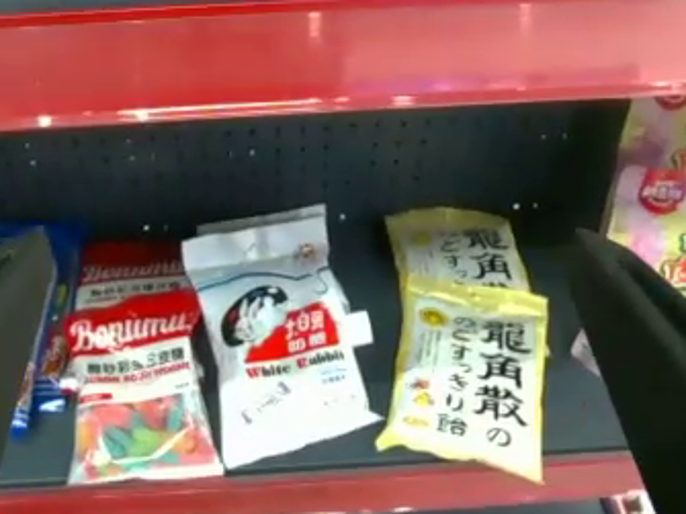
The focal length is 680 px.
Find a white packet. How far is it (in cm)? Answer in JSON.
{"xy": [293, 400], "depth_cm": 57.7}
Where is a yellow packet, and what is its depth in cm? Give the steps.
Pixel: (472, 349)
Endpoints: (399, 364), (542, 389)
Size in the image = sqrt((542 - 399)^2 + (389 - 364)^2) = 145 px
Real size ≈ 12.3 cm
Distance from the camera = focal length * real size / size in the image = 680 * 12.3 / 145 = 57.7 cm
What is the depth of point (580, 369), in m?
0.625
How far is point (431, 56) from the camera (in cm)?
24.6
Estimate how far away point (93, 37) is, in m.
0.236
